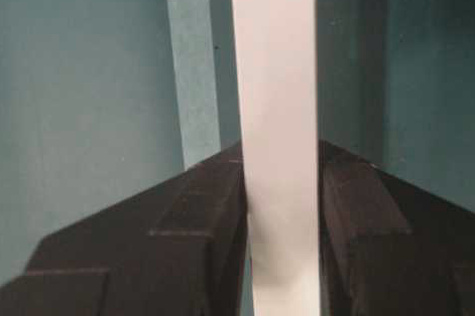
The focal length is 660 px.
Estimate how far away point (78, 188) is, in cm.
21.5
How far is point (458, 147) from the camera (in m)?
0.20
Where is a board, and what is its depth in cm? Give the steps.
Location: (271, 24)
Edges: (239, 109), (316, 108)
Size in pixels = √((316 − 239)² + (109 − 108)²) = 77 px
True size ≈ 1.5 cm
Distance from the camera = focal length × true size ÷ size in pixels = 660 × 1.5 ÷ 77 = 12.9 cm
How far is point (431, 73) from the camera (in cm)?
19.6
